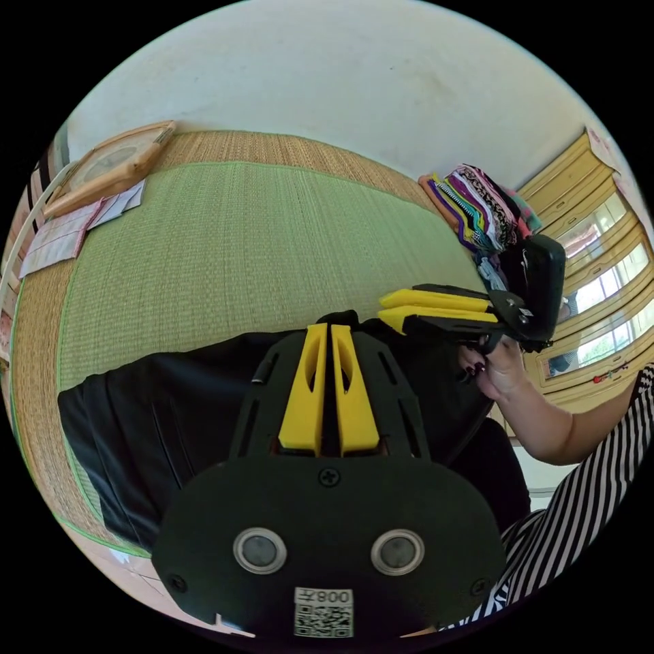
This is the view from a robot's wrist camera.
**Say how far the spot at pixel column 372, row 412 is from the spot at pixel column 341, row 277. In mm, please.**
267

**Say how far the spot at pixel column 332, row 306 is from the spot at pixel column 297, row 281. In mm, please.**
64

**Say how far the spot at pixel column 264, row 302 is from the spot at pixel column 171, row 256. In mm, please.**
158

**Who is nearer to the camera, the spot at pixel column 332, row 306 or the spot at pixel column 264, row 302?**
spot at pixel column 264, row 302

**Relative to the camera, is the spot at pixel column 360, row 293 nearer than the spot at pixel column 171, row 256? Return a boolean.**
false

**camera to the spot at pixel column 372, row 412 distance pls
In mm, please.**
72

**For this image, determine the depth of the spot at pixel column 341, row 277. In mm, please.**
308

